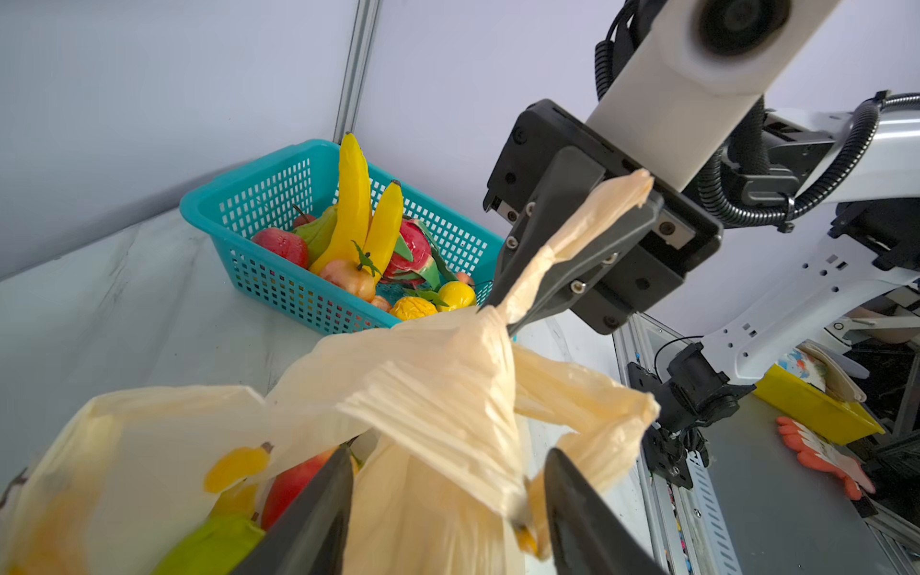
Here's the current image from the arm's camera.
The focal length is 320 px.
1. Say whether the bag handle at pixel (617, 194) is left of the gripper.
Options: No | Yes
No
2. how far away is the bag handle from the camera in this shot
Options: 4.4 in | 3.1 in
4.4 in
3. wrist view, how much up or down to line the jaws with the bag handle?
Options: up 2.5 in | down 2.5 in
up 2.5 in
